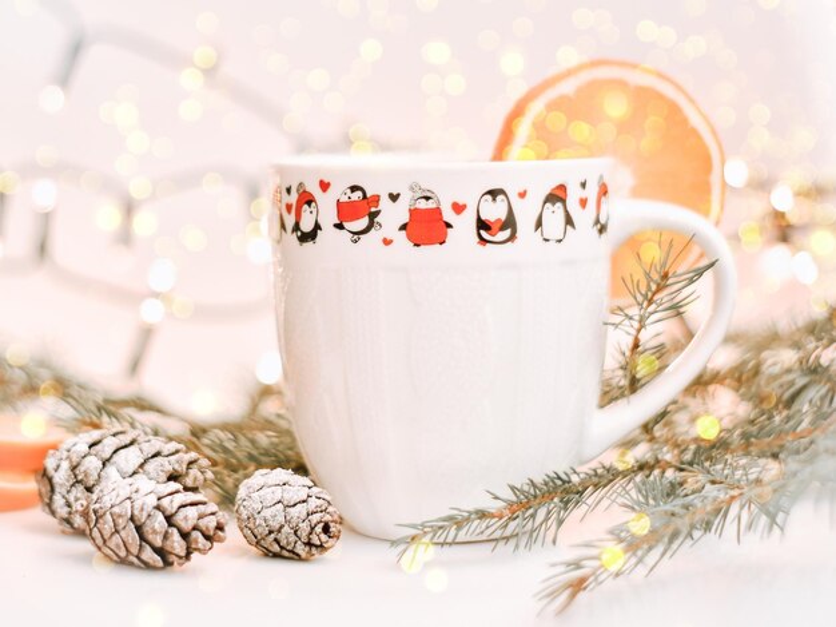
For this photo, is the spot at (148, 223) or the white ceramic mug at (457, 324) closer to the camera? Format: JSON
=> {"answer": "white ceramic mug at (457, 324)"}
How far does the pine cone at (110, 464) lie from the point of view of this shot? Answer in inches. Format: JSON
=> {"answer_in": 17.1}
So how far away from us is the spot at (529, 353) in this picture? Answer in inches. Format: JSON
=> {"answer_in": 16.5}
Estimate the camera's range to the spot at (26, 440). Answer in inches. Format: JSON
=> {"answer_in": 18.2}
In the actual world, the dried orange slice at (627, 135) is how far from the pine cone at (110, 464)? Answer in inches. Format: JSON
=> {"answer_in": 7.5}
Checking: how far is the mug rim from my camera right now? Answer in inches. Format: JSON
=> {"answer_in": 18.8}
